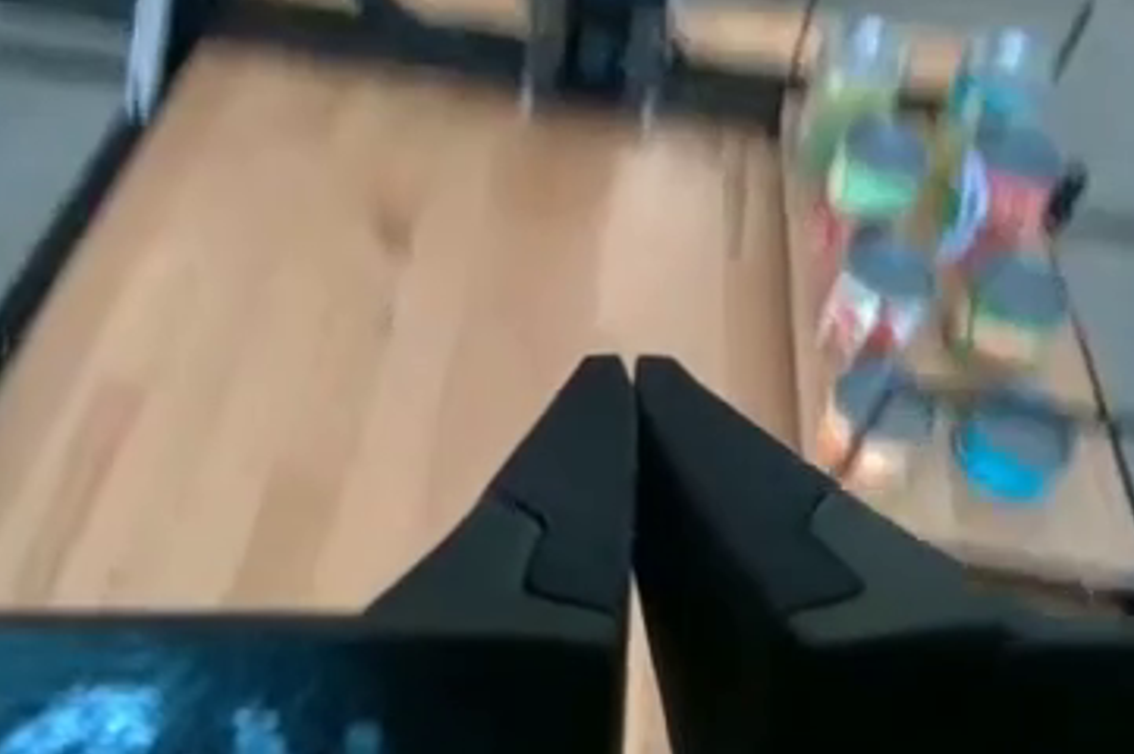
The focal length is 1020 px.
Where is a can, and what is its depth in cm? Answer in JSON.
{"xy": [1013, 438], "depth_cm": 60.7}
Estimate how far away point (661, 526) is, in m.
0.085
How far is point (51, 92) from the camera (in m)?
2.087
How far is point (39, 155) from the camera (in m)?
1.944
